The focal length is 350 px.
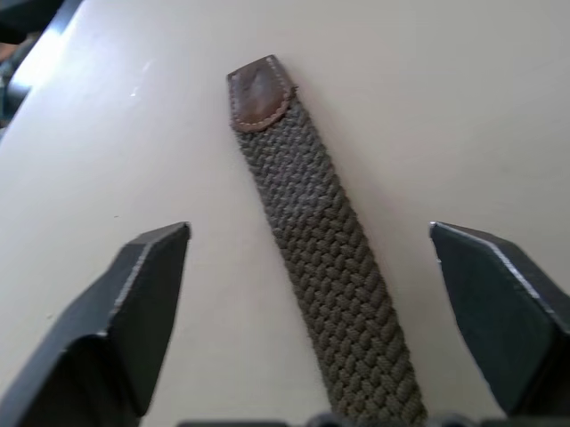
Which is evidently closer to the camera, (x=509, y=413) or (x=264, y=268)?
(x=509, y=413)

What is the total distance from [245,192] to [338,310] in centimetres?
6.9

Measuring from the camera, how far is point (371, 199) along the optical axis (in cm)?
13.3

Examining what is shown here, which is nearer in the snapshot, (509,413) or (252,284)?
(509,413)

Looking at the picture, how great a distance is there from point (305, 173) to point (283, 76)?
5.9 cm

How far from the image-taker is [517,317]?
66 mm

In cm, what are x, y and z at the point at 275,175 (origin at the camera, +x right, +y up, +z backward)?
(-0.2, 1.4, -15.2)

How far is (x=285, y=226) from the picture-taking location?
0.457 ft

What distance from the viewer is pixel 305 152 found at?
0.494 feet

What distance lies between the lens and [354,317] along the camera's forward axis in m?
0.114

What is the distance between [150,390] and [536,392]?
0.240 feet

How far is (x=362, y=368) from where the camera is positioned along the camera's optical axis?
0.107 m

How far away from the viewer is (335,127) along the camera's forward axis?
153 millimetres

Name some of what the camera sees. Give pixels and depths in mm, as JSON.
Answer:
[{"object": "braided belt", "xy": [321, 276], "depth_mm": 125}]

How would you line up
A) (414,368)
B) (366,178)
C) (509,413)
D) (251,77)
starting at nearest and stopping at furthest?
1. (509,413)
2. (414,368)
3. (366,178)
4. (251,77)

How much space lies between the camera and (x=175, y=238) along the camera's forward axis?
0.291 ft

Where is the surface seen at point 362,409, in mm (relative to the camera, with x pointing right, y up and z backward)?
(24, -59, -102)

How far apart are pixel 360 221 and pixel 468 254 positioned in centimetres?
5.2
